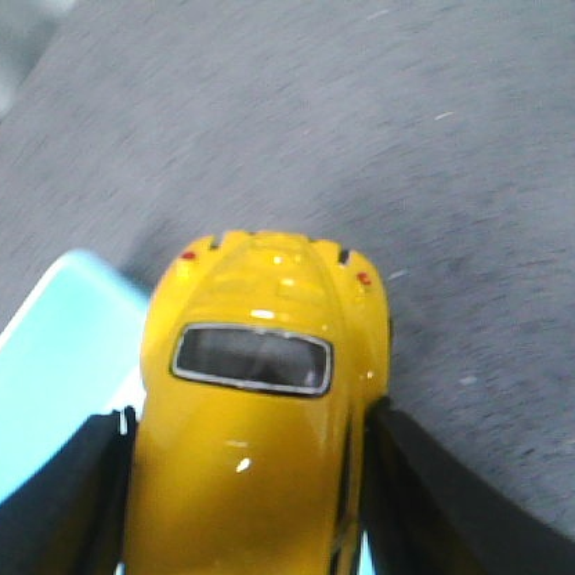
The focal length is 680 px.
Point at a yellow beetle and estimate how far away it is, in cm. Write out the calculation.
Position in the image: (267, 335)
Edges: (138, 442), (359, 463)
Apparent span = √((359 - 138)² + (463 - 442)²) = 222 px
Actual span ≈ 3.8 cm
Distance = focal length × actual span / apparent span = 680 × 3.8 / 222 = 11.6 cm
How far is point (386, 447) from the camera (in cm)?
10.8
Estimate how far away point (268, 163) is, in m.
0.381
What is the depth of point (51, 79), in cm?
45.8
